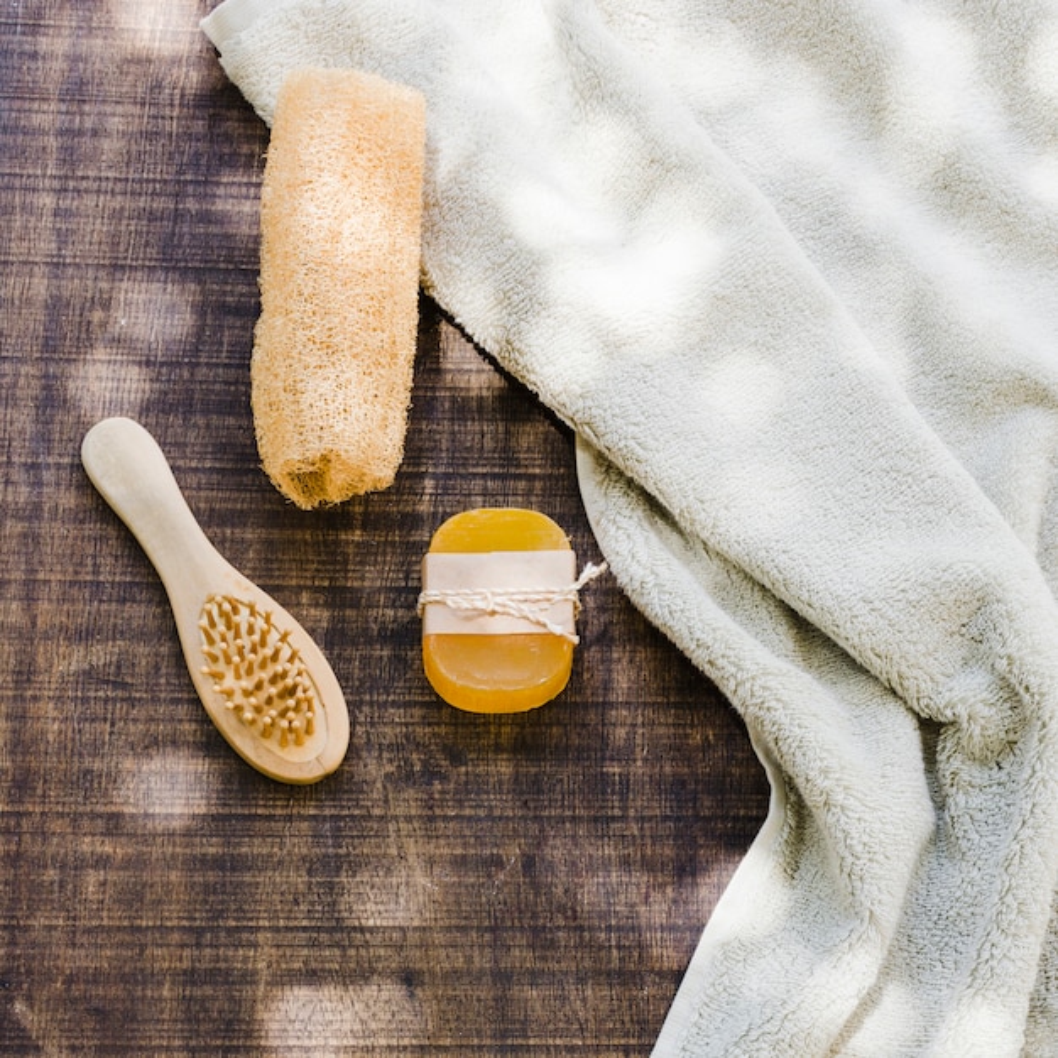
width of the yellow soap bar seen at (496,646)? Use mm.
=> ~59 mm.
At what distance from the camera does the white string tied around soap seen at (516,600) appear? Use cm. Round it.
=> ~78 cm.
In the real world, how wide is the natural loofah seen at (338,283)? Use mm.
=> ~64 mm.
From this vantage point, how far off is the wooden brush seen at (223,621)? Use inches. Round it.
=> ~31 in.
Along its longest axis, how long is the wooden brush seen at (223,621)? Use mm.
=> ~170 mm.
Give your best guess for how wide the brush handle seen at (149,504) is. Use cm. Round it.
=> ~3 cm.
